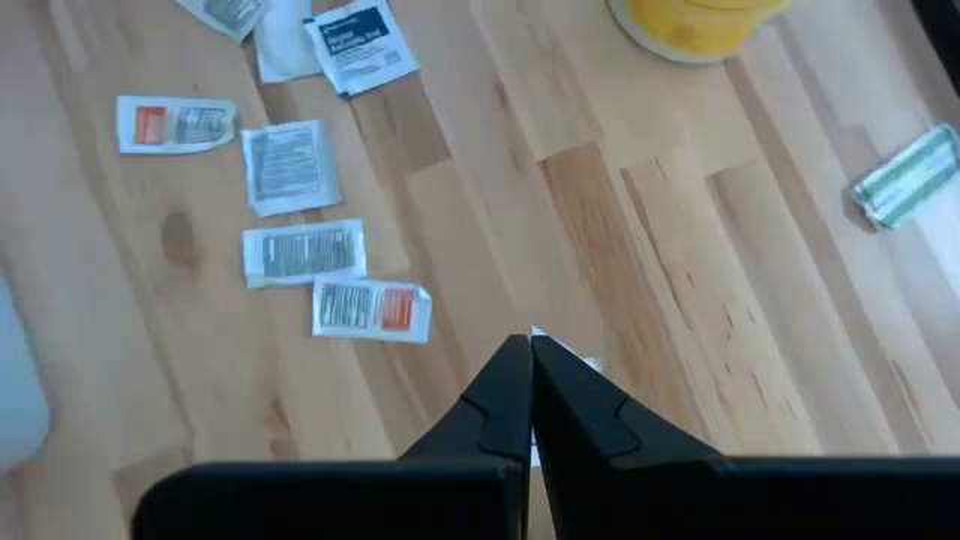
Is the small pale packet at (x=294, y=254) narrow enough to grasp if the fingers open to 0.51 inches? No
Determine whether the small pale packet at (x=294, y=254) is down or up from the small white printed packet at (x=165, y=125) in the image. Down
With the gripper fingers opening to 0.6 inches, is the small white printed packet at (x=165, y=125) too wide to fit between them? Yes
